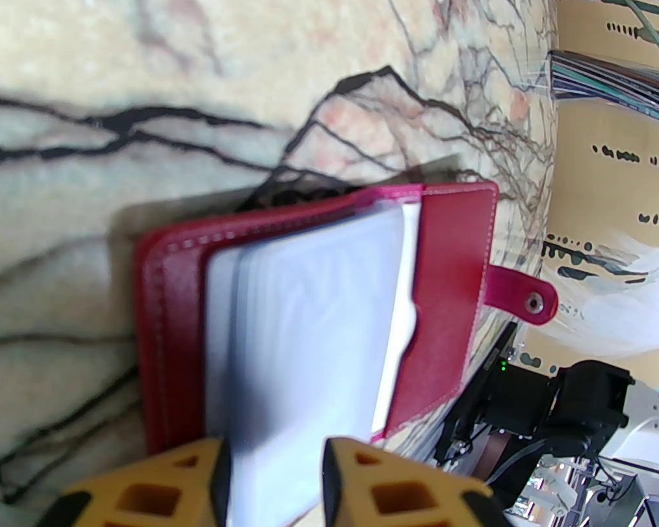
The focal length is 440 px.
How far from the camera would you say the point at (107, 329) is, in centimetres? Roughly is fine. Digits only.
7
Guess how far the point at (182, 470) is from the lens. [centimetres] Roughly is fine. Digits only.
7
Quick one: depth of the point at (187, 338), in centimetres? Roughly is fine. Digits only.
7
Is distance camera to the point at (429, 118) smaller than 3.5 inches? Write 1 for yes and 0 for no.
0
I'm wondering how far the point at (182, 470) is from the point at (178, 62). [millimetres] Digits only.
74
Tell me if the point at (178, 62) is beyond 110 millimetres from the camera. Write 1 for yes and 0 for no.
0
